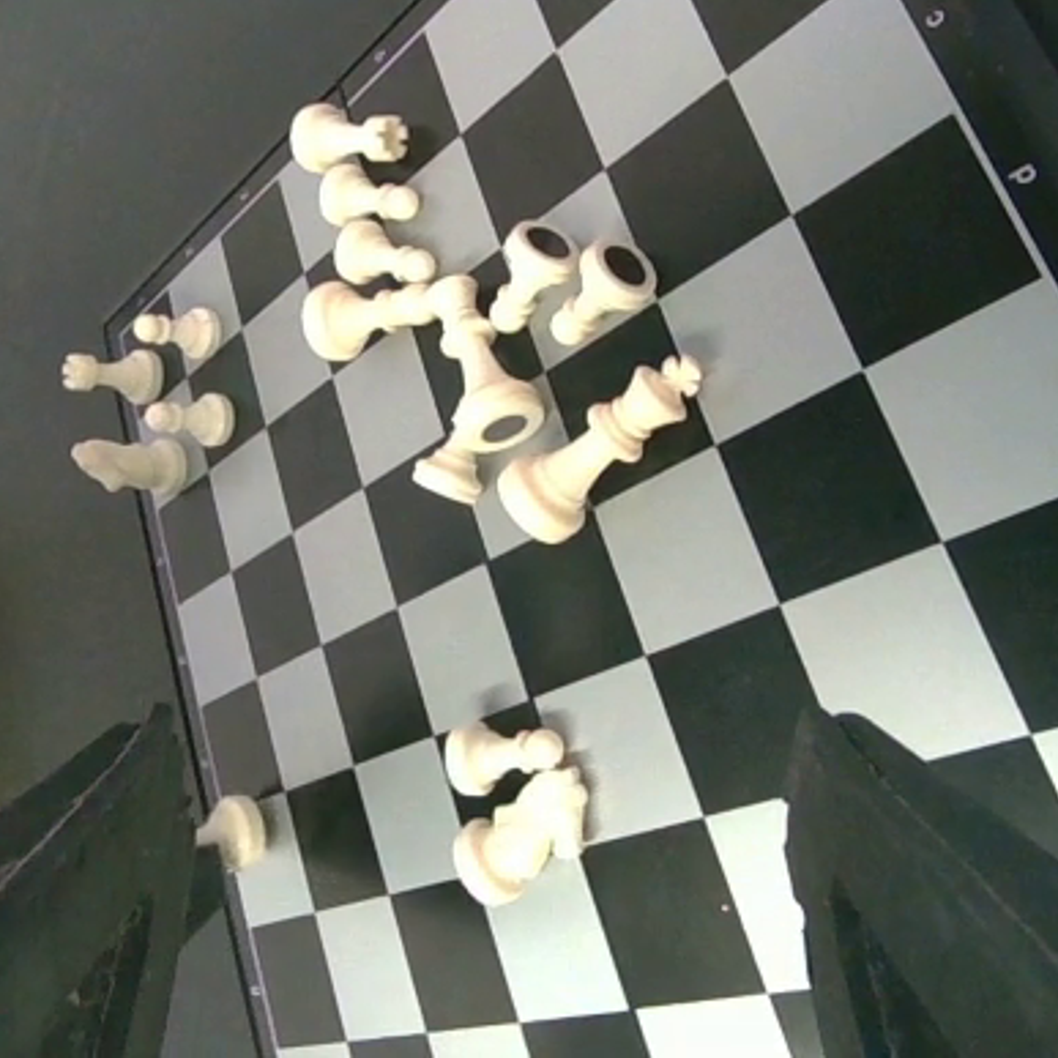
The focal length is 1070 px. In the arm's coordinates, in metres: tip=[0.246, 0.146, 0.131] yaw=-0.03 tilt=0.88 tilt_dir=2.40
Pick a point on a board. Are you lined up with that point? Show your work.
Board: at (925, 512)
Where the gripper would land if lowered vertically: (931, 644)
Error right in the picture ≈ 0.000 m
Error up in the picture ≈ 0.022 m
Picture right, in the arm's axes = (cos(yaw), sin(yaw)) = (cos(-0.03), sin(-0.03)) = (1.000, -0.030)
Picture up, in the arm's axes = (-sin(yaw), cos(yaw)) = (0.030, 1.000)
Move = error right * picture right + error up * picture up = 0.000 * (1.000, -0.030) + 0.022 * (0.030, 1.000) = (0.001, 0.022) m
Goal = tip + move = (0.246, 0.146) + (0.001, 0.022) = (0.247, 0.168) m
Distance to move = sqrt(0.001^2 + 0.022^2) = 0.022 m
Lined up (within 0.02 m)? 0.022 >= 0.02, so no
